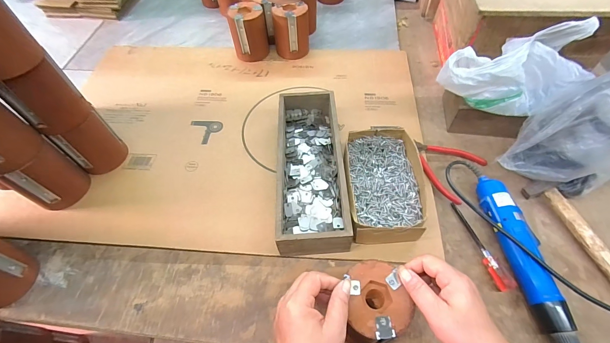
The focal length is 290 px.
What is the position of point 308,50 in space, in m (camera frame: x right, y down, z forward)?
(0.008, -0.289, 0.700)

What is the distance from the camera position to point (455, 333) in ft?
0.834

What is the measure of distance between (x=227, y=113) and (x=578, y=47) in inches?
25.14

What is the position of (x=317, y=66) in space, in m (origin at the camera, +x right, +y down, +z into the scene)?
(0.030, -0.244, 0.676)

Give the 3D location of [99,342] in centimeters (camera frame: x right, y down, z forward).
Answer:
(-41.5, 34.5, 59.5)

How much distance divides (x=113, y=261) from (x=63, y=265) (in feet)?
0.234

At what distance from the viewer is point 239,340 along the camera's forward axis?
1.233ft

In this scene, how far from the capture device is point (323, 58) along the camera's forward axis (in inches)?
27.28

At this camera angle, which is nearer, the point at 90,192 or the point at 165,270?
the point at 165,270

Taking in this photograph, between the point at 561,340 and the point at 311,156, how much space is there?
0.404 meters

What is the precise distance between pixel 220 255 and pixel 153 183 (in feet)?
0.599

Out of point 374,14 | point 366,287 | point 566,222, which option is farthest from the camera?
point 374,14

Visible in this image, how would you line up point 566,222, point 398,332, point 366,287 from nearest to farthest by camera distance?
point 398,332, point 366,287, point 566,222

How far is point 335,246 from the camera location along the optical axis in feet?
1.295

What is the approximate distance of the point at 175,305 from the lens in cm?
40.3

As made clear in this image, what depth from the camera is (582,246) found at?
407 mm

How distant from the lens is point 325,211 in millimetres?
421

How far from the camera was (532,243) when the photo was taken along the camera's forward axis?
1.298 ft

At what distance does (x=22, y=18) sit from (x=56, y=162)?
0.668m

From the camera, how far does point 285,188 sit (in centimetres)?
45.2

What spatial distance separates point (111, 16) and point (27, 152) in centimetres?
57.7

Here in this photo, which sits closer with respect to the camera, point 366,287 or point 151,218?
point 366,287

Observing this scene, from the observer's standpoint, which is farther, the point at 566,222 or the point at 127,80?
the point at 127,80
